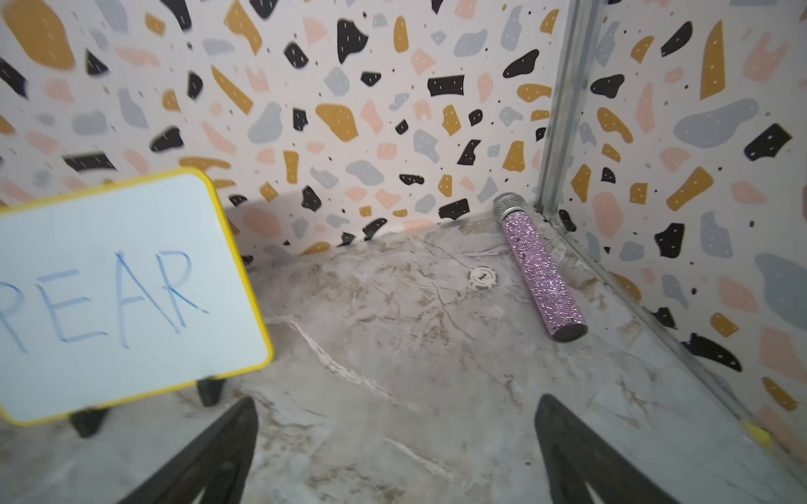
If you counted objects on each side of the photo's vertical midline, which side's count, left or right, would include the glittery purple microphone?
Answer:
Right
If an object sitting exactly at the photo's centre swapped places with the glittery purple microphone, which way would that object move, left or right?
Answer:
Right
